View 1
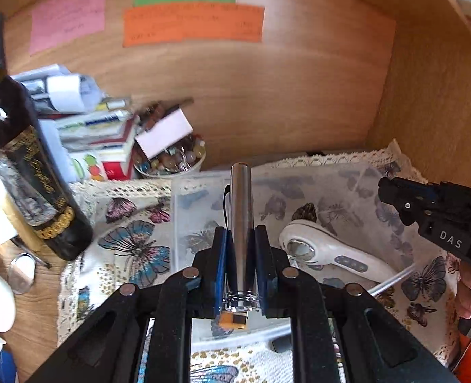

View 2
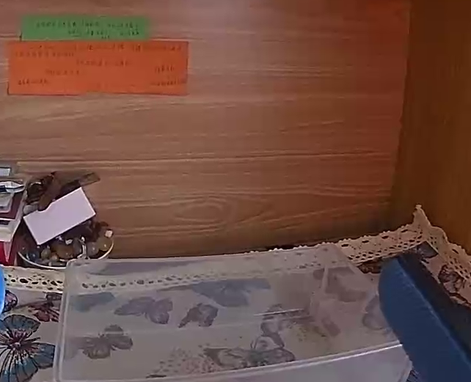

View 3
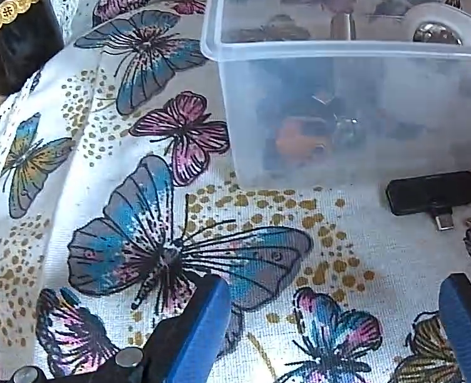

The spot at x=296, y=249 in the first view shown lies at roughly 20.3 centimetres from the camera.
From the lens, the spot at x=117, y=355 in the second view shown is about 36.9 centimetres away.
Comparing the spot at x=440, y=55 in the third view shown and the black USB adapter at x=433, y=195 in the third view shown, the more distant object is the black USB adapter at x=433, y=195 in the third view shown.
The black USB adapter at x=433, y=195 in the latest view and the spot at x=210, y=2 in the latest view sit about 12.0 centimetres from each other.
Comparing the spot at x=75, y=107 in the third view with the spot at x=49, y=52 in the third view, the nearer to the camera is the spot at x=75, y=107 in the third view.
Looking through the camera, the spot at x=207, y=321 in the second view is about 43.2 centimetres away.
